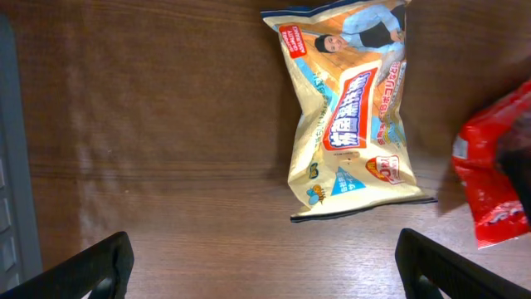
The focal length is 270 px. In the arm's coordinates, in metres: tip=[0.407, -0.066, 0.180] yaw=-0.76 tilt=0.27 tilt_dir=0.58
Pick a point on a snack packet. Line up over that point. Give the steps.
Snack packet: at (342, 37)
Going straight down, the gripper lands at: (254, 147)
Error right in the picture ≈ 0.073 m
Error up in the picture ≈ 0.101 m
Picture right, in the arm's axes = (cos(yaw), sin(yaw)) = (cos(-0.76), sin(-0.76)) = (0.725, -0.689)
Picture up, in the arm's axes = (-sin(yaw), cos(yaw)) = (0.689, 0.725)
Move = error right · picture right + error up · picture up = 0.073 · (0.725, -0.689) + 0.101 · (0.689, 0.725) = (0.123, 0.023) m
Goal = tip + move = (0.407, -0.066) + (0.123, 0.023) = (0.530, -0.043) m
Length of the move = √(0.123² + 0.023²) = 0.125 m
Lined up already (within 0.02 m)? 0.125 ≥ 0.02, so no
